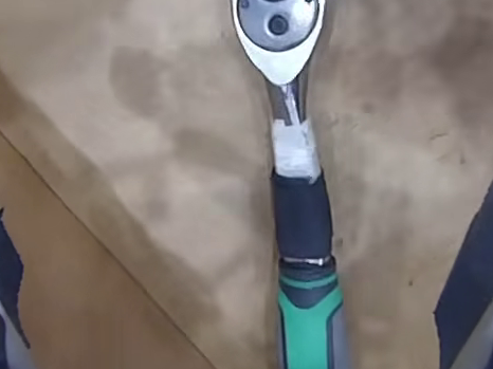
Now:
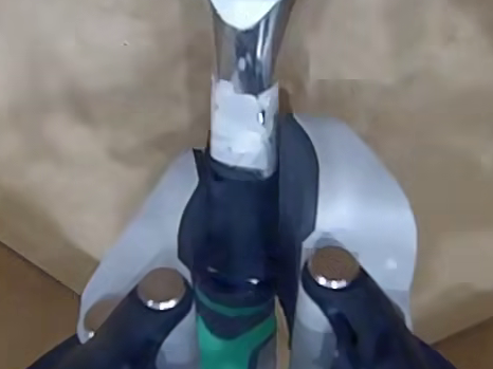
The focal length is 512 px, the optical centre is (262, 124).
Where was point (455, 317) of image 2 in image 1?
out of view
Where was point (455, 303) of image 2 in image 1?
out of view
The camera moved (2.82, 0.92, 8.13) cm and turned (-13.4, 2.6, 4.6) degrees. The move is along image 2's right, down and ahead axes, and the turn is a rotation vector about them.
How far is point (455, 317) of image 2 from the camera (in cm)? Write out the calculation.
Match in image 1: out of view, so can't triangulate
Depth by eye ≈ 17.3 cm
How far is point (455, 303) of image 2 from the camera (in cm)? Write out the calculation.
Match in image 1: out of view, so can't triangulate
Depth by eye ≈ 17.0 cm
